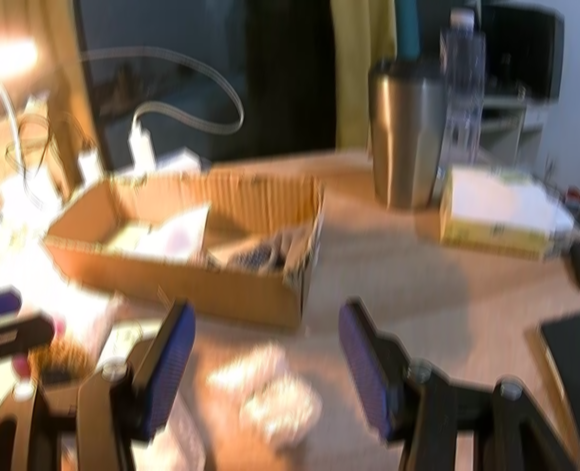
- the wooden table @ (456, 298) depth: 9.9 inches
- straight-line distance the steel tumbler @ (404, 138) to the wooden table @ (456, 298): 6.5 inches
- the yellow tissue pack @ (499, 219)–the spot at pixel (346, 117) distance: 27.3 inches
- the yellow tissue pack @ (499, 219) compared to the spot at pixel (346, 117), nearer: The yellow tissue pack @ (499, 219)
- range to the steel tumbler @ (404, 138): 12.3 inches
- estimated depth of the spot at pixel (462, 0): 41.0 inches
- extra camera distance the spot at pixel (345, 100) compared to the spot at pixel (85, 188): 21.0 inches
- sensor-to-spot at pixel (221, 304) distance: 9.3 inches
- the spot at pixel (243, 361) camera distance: 7.3 inches
